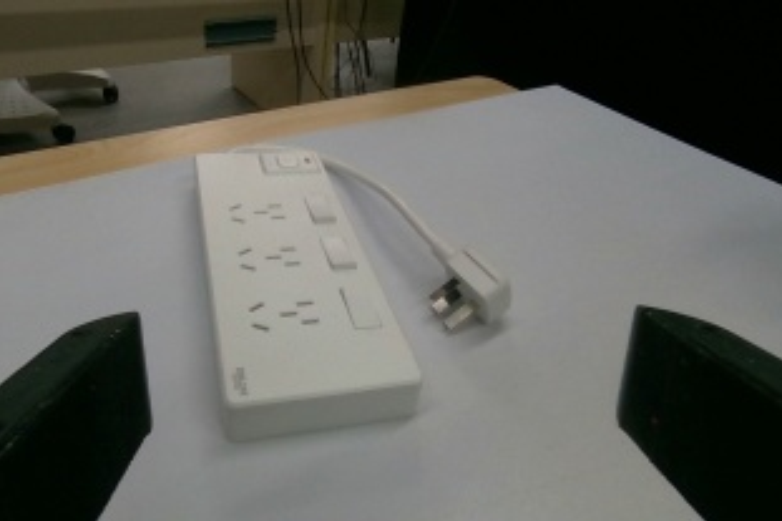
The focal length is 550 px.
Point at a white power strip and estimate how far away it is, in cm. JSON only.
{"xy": [318, 361], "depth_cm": 23.6}
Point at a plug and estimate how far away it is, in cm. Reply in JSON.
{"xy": [473, 295], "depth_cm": 28.4}
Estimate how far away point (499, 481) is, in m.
0.227
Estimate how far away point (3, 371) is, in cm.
24.5
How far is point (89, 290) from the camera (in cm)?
29.1
